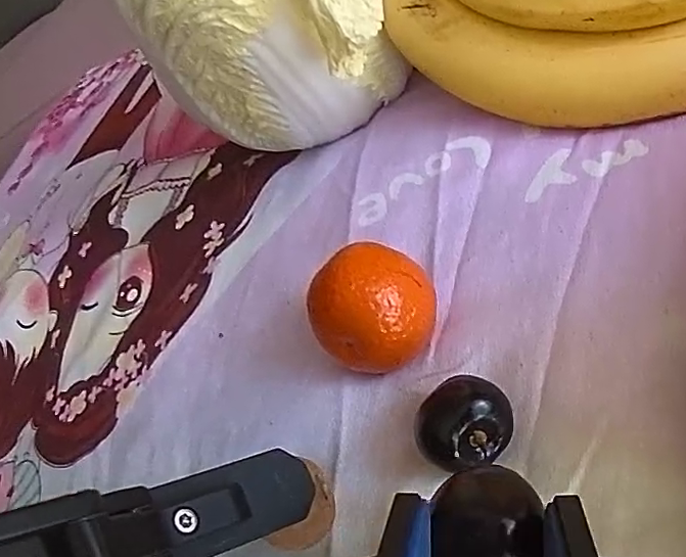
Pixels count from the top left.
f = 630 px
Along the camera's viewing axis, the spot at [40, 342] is 35.4cm out.
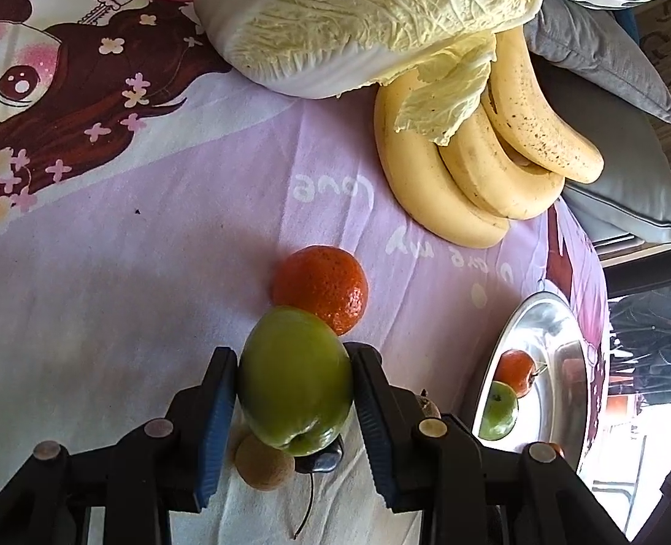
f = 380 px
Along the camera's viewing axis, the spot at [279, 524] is 14.2cm out.
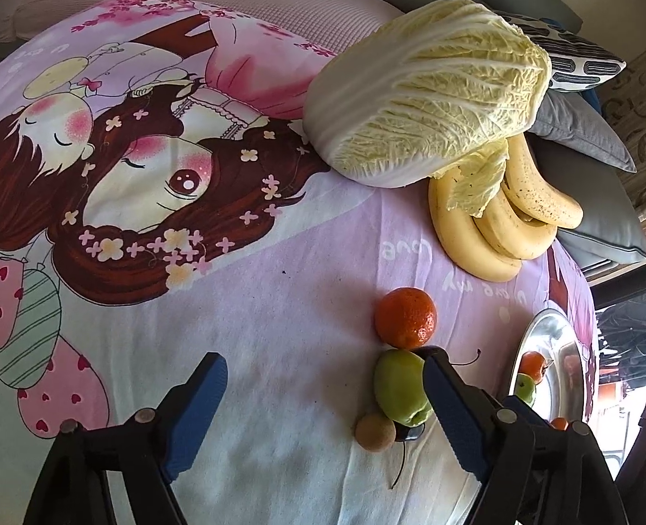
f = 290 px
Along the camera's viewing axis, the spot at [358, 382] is 16.5cm out.
